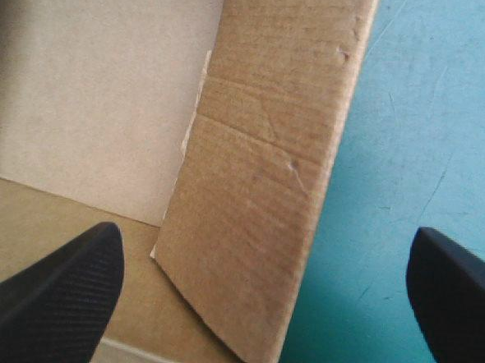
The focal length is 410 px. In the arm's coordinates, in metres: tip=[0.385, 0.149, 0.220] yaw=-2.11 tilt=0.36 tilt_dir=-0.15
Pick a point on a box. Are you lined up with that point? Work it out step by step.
Box: pixel (104, 52)
Going straight down, the gripper lands at: (293, 193)
Offset right in the picture ≈ -0.120 m
Offset up in the picture ≈ 0.086 m
Picture right, in the arm's axes = (cos(yaw), sin(yaw)) = (cos(-2.11), sin(-2.11)) = (-0.513, -0.858)
Picture up, in the arm's axes = (-sin(yaw), cos(yaw)) = (0.858, -0.513)
Move = offset right × picture right + offset up × picture up = -0.120 × (-0.513, -0.858) + 0.086 × (0.858, -0.513) = (0.135, 0.059) m
Goal = tip + move = (0.385, 0.149) + (0.135, 0.059) = (0.520, 0.208) m
Length of the move = √(0.135² + 0.059²) = 0.147 m
Lined up (within 0.02 m)? 0.147 ≥ 0.02, so no
